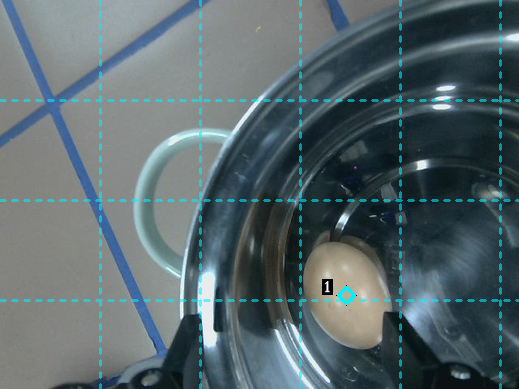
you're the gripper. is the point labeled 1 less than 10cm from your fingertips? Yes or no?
Yes.
